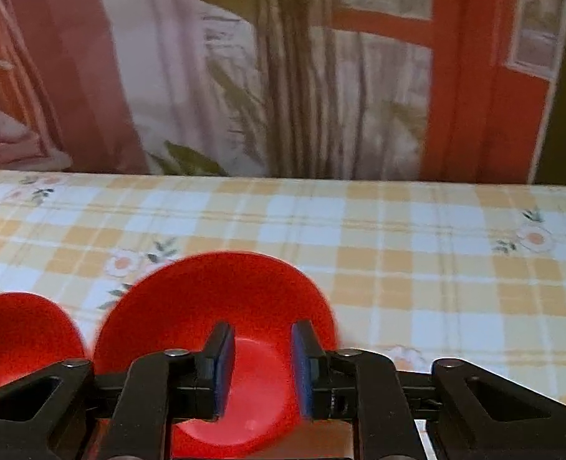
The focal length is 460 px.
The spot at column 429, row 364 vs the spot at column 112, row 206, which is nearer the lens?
Of the spot at column 112, row 206 and the spot at column 429, row 364, the one nearer the lens is the spot at column 429, row 364.
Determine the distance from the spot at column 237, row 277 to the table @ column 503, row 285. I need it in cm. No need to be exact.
From the spot at column 237, row 277 to the table @ column 503, row 285 it is 17 cm.
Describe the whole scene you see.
Two red, rounded containers sit on a table covered with a pale checked cloth with flowers on it. Dark gripper fingers reach in from the bottom of the view. Behind the table there is patterned fabric and a reddish frame, both out of focus.
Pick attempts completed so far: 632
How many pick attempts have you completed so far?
I have completed 632 pick attempts so far.
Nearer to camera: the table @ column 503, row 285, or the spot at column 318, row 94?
Of the table @ column 503, row 285 and the spot at column 318, row 94, the camera is closer to the table @ column 503, row 285.
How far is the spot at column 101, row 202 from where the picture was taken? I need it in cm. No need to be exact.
The photo places the spot at column 101, row 202 at a depth of 38 cm.
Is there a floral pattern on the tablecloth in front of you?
Yes, the tablecloth has small flowers printed on it.
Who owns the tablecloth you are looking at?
I can't tell who owns the tablecloth from this photo.
